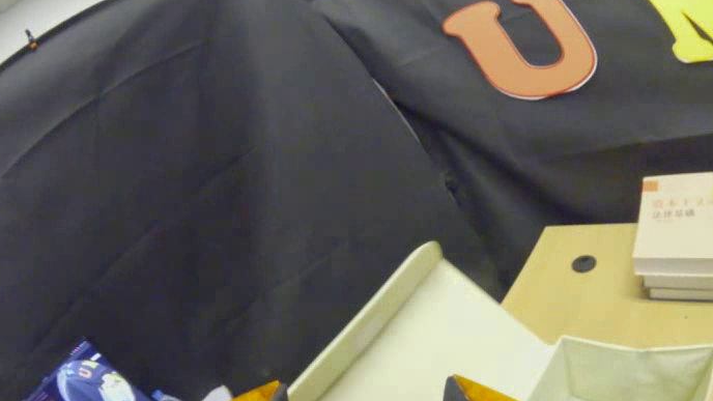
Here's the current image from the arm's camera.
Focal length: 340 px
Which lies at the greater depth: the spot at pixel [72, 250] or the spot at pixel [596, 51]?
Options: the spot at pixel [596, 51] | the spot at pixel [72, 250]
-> the spot at pixel [72, 250]
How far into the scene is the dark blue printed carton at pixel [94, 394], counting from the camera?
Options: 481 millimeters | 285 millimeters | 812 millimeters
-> 481 millimeters
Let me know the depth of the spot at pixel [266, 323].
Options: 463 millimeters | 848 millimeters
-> 848 millimeters
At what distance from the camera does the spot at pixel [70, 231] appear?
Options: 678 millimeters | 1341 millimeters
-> 678 millimeters
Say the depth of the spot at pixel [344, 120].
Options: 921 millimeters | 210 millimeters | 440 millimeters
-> 921 millimeters
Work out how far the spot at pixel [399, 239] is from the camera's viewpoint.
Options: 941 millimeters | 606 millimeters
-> 941 millimeters
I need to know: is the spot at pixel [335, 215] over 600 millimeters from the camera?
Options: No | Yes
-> Yes
